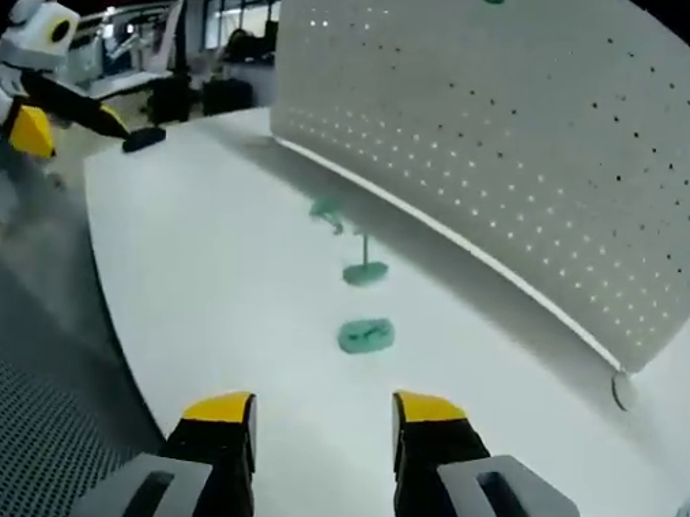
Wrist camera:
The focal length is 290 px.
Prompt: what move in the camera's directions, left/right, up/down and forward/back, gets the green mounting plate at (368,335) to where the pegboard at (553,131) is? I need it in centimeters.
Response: right: 19.1, up: 18.5, back: 2.3

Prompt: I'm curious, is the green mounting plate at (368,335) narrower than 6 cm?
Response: Yep

